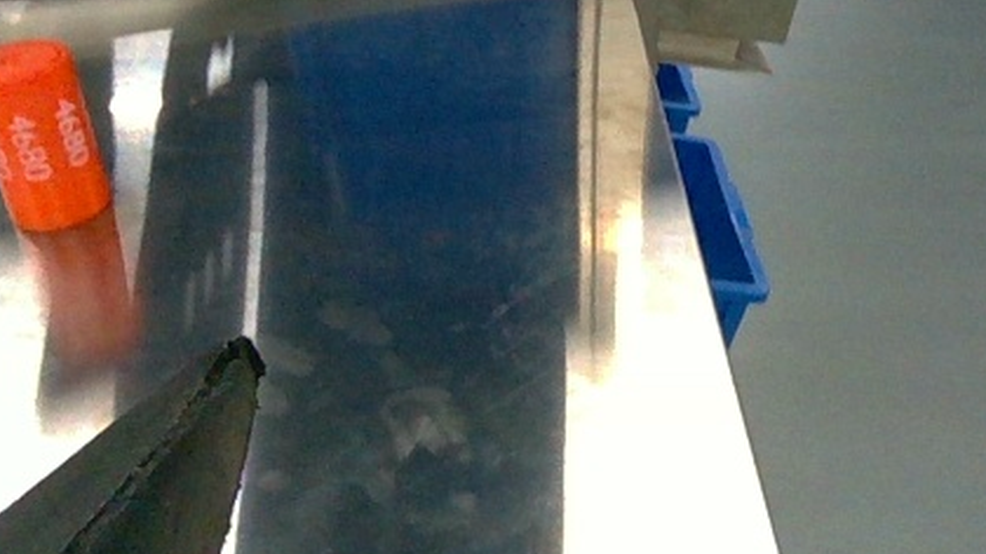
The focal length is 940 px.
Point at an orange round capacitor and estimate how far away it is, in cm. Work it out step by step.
Pixel: (24, 92)
Edges: (10, 42), (63, 227)
Size in the image = sqrt((63 - 10)**2 + (227 - 42)**2) = 192 px
Physical size ~ 9.1 cm
Distance from the camera = focal length * physical size / size in the image = 940 * 9.1 / 192 = 44.6 cm
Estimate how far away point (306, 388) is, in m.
0.365
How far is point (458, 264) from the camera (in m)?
0.435
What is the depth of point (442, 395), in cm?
36.0
